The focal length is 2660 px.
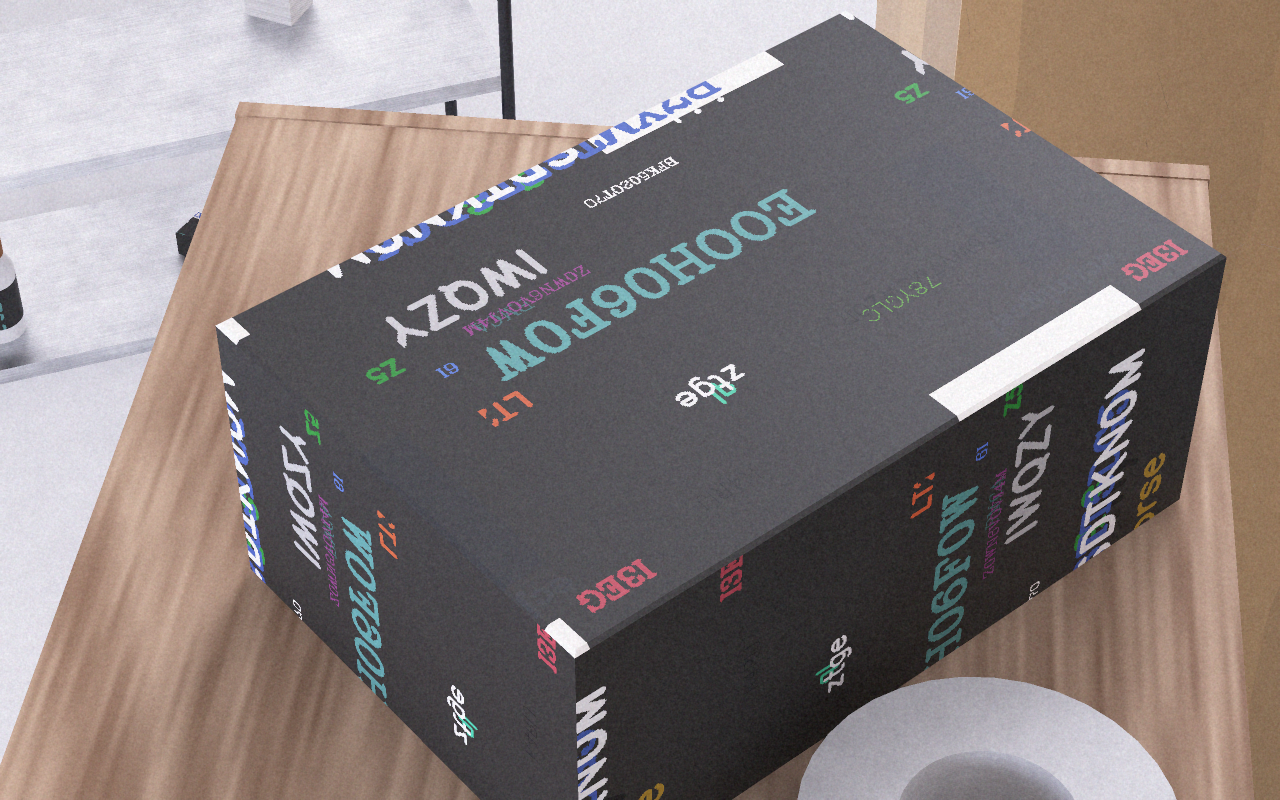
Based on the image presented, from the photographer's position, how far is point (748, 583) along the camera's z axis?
0.445 metres

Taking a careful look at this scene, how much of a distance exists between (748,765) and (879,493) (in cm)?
5.8

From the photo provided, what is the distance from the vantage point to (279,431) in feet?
1.571

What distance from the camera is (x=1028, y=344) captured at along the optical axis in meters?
0.476

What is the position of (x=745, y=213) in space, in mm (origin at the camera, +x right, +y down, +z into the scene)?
(20, -35, 503)

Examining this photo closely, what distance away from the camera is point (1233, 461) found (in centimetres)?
138.6

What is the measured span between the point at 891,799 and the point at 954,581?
0.051m

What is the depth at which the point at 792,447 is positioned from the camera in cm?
45.6

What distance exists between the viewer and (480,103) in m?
2.593

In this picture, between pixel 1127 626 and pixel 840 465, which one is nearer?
pixel 840 465

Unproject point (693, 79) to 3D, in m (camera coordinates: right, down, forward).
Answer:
(0.053, -0.316, 2.622)

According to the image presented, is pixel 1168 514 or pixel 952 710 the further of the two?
pixel 1168 514

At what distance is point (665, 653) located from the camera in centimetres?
43.9

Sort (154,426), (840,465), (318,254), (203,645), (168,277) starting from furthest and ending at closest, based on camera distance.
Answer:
(168,277) → (318,254) → (154,426) → (203,645) → (840,465)

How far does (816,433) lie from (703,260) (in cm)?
5.0

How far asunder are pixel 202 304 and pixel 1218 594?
22.6cm

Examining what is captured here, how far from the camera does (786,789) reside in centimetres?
48.5
